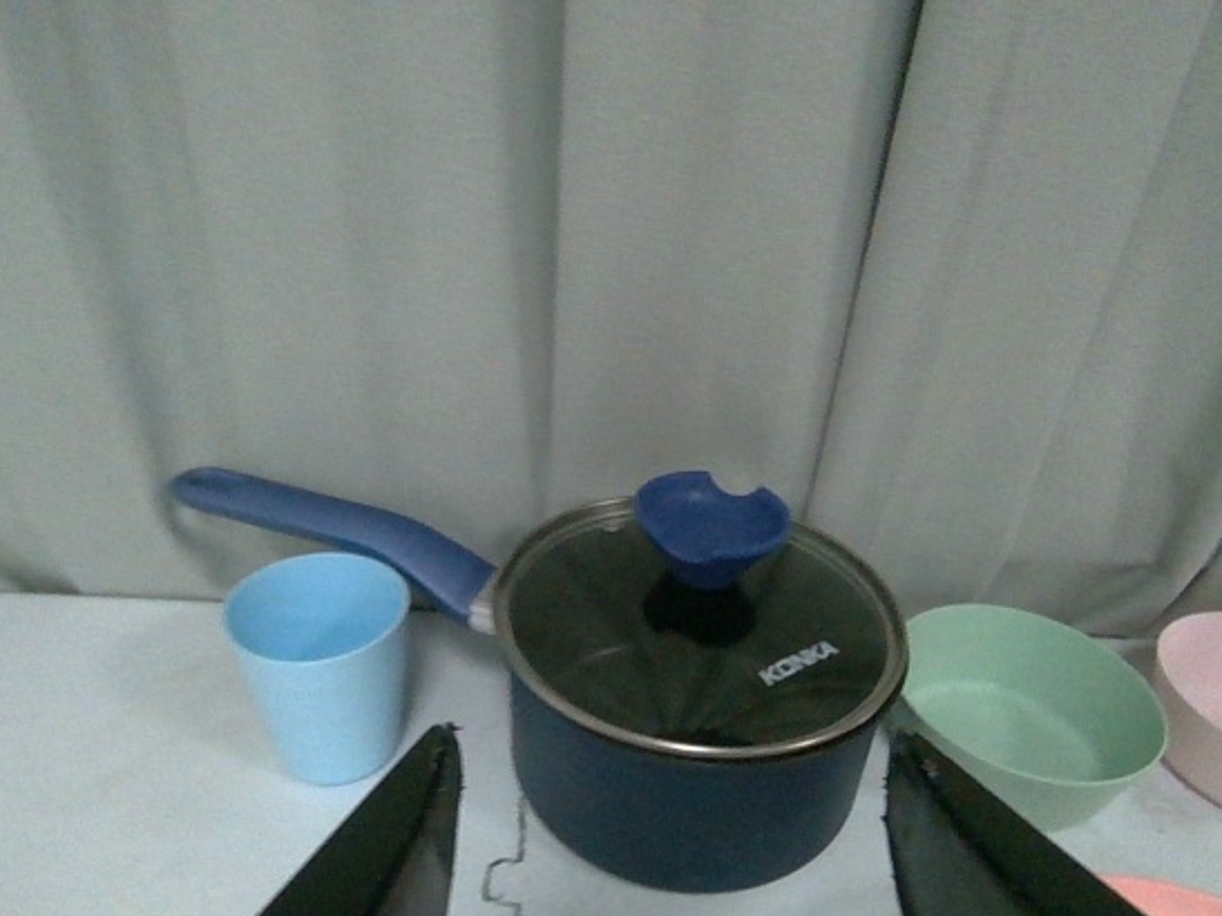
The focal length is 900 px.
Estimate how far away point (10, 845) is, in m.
0.37
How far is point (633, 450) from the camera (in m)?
0.42
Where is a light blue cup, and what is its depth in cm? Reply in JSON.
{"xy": [313, 619], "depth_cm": 41.4}
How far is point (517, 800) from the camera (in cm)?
40.0
